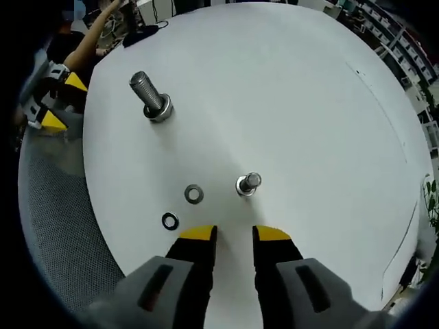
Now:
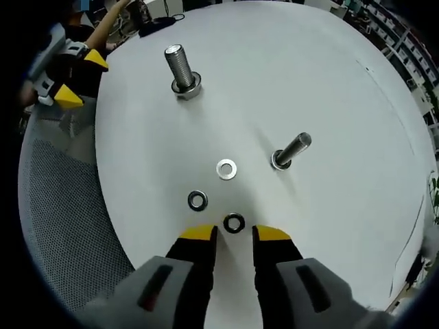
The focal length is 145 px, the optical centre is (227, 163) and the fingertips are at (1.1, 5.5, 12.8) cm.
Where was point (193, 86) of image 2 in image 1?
[163, 109]
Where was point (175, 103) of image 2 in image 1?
[149, 126]
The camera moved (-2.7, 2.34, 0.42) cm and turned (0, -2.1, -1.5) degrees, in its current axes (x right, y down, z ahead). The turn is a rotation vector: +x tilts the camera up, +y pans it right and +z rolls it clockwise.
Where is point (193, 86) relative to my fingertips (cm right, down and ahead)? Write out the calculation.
In image 1: (163, 109)
Lens distortion: too large to triangulate
Depth by eye ≈ 14.3 cm
Right of the camera ≈ -3.9 cm
Down from the camera ≈ -8.6 cm
From the fingertips = (right, down, depth) − fingertips = (-3.9, -8.6, 14.3) − (1.1, 5.5, 12.8) = (-5.0, -14.1, 1.5) cm
Is that point where the fingertips would close? no
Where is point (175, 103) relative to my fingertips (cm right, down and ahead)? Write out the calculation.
In image 1: (149, 126)
Lens distortion: noticeable, but triangulation still works here
Without the rotation = (149, 126) rotated by (0, 2.1, 1.5) degrees = (157, 125)
Shift in y = 125 − 103 = 22 px
Pixels from centre = 125 − 163 = -38 px
Depth = (focal length × move down − pixels from centre × move ahead) ÷ shift = (145 × 2.34 − (-38) × 0.42) ÷ 22 = (339.3 − (-15.96)) ÷ 22 = 355.26 ÷ 22 = 16.1 cm
Right of the camera ≈ -6.4 cm
Down from the camera ≈ -7.5 cm
From the fingertips = (right, down, depth) − fingertips = (-6.4, -7.5, 16.1) − (1.1, 5.5, 12.8) = (-7.5, -13.0, 3.3) cm
Is that point where the fingertips would close? no
